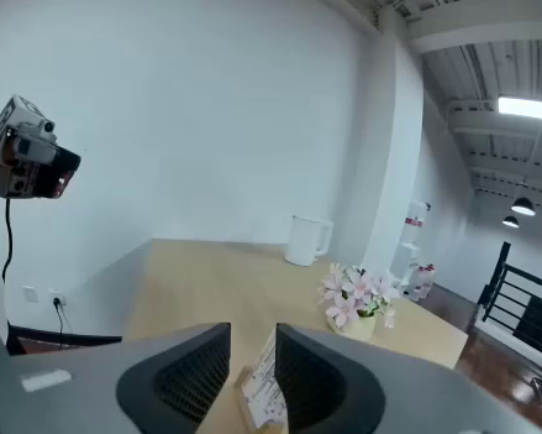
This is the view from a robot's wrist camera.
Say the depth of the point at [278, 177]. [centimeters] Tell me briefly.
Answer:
It's roughly 110.9 cm from the lens.
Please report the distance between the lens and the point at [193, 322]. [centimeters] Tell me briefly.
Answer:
Depth: 36.7 cm.
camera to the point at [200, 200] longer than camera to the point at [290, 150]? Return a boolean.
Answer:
false
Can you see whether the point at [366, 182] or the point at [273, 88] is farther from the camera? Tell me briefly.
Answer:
My answer is the point at [366, 182].
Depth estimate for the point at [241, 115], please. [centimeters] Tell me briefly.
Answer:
About 94.1 cm from the camera.
